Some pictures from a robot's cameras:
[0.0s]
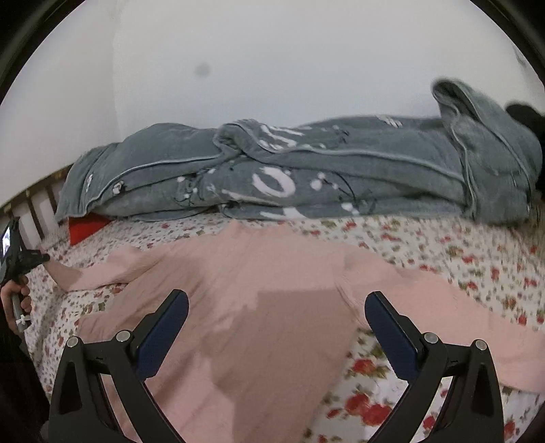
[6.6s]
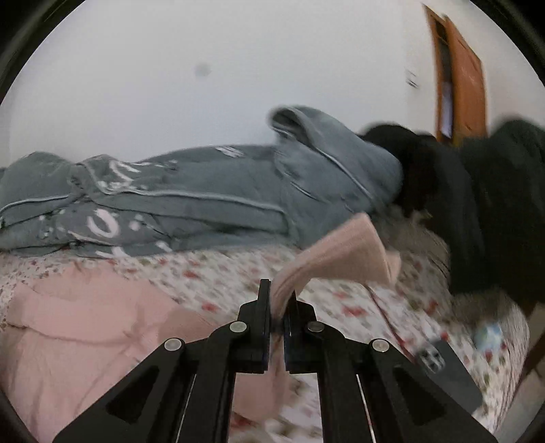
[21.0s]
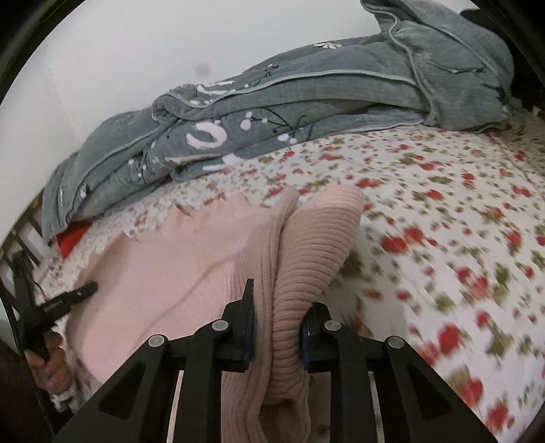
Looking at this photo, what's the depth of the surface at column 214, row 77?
I'd say 57.6cm.
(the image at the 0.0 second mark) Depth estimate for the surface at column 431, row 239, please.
Roughly 31.0cm from the viewpoint.
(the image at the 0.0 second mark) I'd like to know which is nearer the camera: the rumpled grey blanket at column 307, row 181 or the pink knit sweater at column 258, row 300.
The pink knit sweater sits closer.
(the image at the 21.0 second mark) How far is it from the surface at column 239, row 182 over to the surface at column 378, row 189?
My estimate is 23.8cm.
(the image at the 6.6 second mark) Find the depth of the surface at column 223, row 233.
The surface at column 223, row 233 sits about 47.1cm away.
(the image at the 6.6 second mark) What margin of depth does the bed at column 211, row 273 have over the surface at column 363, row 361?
Approximately 32.8cm.
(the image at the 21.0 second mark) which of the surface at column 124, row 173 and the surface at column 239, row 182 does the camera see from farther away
The surface at column 124, row 173 is deeper.
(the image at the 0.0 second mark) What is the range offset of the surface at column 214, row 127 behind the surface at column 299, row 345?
About 58.7cm.
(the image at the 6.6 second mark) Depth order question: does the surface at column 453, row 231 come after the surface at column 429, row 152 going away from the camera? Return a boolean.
false
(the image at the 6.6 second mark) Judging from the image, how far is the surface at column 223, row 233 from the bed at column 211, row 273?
11.1cm
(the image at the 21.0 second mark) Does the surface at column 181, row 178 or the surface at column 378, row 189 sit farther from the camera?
It would be the surface at column 181, row 178.
